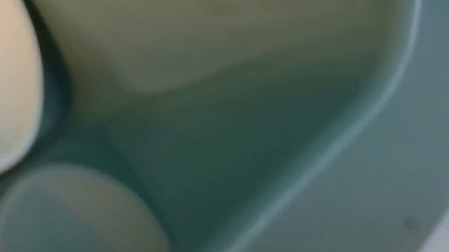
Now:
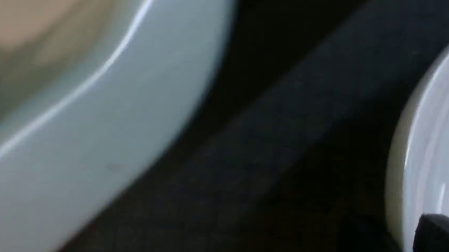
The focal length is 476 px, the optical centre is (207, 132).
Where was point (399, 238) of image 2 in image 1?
on the gripper
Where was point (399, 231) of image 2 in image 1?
on the gripper
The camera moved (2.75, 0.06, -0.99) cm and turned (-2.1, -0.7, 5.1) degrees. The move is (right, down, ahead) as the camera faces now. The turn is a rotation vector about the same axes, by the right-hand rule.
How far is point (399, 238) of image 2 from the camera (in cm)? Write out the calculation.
In image 1: it moves with the camera, so can't triangulate
Estimated depth ≈ 11.4 cm
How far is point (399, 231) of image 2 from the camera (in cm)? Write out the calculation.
In image 1: it moves with the camera, so can't triangulate
Estimated depth ≈ 11.6 cm
